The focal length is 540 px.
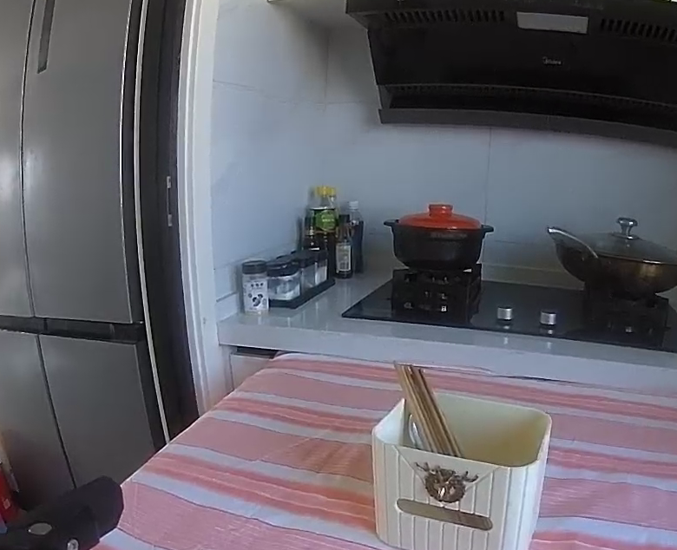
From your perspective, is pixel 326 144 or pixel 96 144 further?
pixel 326 144

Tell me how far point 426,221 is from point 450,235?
0.06 metres

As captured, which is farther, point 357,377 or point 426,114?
point 426,114

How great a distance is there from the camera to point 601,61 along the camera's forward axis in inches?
43.03

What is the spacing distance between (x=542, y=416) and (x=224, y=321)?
2.528ft

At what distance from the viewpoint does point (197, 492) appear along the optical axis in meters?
0.60

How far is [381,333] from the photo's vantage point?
996 millimetres

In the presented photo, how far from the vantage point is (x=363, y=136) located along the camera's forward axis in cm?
153.2

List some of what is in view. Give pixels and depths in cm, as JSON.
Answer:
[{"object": "cream utensil holder", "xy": [461, 485], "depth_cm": 43.8}]

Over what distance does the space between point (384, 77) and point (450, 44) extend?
0.20m

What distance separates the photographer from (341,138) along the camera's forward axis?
1557mm

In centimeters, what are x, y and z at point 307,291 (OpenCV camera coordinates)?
(-7.3, 3.9, 127.6)

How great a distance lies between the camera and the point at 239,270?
1194mm

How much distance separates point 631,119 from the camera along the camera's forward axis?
1162 mm

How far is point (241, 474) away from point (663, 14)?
1.14 metres

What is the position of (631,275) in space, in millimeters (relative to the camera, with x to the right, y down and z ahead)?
(580, -19, 961)

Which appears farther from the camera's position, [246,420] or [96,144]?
[96,144]

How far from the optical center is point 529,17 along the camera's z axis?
3.447 feet
